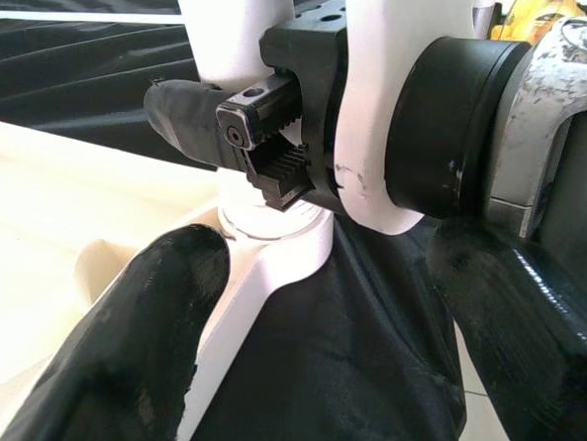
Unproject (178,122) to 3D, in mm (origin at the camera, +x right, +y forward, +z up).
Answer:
(-41, 143, 35)

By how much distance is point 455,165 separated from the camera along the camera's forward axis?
87 mm

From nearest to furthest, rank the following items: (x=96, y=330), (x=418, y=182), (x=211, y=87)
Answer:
(x=96, y=330) < (x=418, y=182) < (x=211, y=87)

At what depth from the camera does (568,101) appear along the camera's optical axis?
2.71 inches

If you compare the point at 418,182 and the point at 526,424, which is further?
the point at 418,182

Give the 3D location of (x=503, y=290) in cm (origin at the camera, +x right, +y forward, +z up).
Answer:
(3.5, 6.8, -1.2)

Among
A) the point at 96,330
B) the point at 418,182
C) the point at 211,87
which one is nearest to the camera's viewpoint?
the point at 96,330

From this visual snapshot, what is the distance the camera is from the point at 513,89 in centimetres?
7.9

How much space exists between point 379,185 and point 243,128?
0.038m

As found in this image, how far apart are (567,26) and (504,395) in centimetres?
6.7

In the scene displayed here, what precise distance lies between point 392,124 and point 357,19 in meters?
0.024

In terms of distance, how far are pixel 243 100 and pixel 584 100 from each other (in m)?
0.073

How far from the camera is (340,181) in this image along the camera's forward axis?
0.345 feet

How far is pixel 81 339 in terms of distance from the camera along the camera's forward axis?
6.1 cm

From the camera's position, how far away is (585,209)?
0.076 metres

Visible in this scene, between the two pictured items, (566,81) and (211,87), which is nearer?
(566,81)

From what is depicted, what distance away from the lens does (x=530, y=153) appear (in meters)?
0.076

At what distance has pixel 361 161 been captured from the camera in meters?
0.097

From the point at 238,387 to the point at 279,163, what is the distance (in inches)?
5.64

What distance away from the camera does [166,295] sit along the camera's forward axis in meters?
0.070

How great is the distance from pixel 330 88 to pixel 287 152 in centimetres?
2.7

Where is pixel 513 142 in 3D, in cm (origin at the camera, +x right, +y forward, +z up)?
(4.2, 7.7, 1.5)
